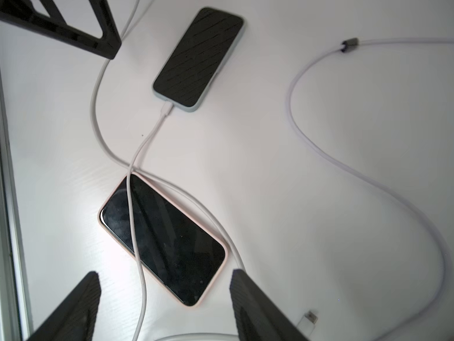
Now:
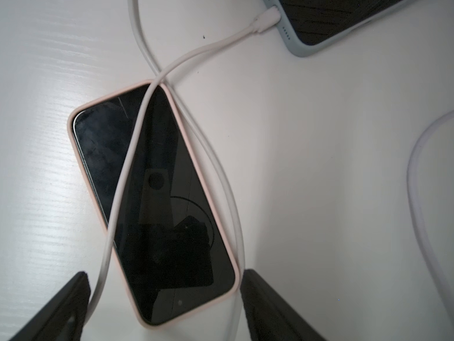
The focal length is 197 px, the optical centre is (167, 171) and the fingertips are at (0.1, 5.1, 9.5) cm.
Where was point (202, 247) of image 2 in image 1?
[196, 242]
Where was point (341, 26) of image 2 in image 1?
[201, 87]
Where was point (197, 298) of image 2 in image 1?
[209, 273]
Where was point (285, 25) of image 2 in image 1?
[176, 104]
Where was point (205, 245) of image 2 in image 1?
[198, 241]
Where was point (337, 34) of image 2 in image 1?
[202, 90]
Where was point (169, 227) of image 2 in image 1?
[173, 242]
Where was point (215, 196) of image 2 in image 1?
[191, 210]
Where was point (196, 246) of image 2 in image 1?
[193, 244]
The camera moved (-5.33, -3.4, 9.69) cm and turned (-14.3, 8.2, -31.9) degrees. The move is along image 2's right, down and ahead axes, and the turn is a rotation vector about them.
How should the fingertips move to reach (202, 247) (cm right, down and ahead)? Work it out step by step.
Match in image 1: (196, 242)
Lens distortion: small
Without the rotation = (196, 242) rotated by (14.3, -8.2, 31.9) degrees = (142, 189)
Disparity in x = 142 − 202 = -60 px
Pixels from centre = 142 − 167 = -25 px
Depth = (focal length × move right − pixels from centre × move ahead) / disparity = (197 × (-5.33) − (-25) × 9.69) / (-60) = (-1050.01 − (-242.25)) / (-60) = -807.76 / (-60) = 13.5 cm
Right of the camera ≈ 2.4 cm
Down from the camera ≈ 4.9 cm
Offset = (right, down, depth) − fingertips = (2.4, 4.9, 13.5) − (0.1, 5.1, 9.5) = (2.3, -0.2, 4.0) cm
Would the fingertips close on that exact spot? no
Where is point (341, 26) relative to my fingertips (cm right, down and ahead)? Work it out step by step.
Match in image 1: (201, 87)
Lens distortion: small
Without the rotation = (201, 87) rotated by (14.3, -8.2, 31.9) degrees = (234, 55)
Disparity in x = 234 − 341 = -107 px
Pixels from centre = 234 − 167 = 67 px
Depth = (focal length × move right − pixels from centre × move ahead) / disparity = (197 × (-5.33) − 67 × 9.69) / (-107) = (-1050.01 − 649.23) / (-107) = -1699.24 / (-107) = 15.9 cm
Right of the camera ≈ 14.1 cm
Down from the camera ≈ -10.9 cm
Offset = (right, down, depth) − fingertips = (14.1, -10.9, 15.9) − (0.1, 5.1, 9.5) = (14.0, -16.0, 6.4) cm
Would the fingertips close on that exact spot? no
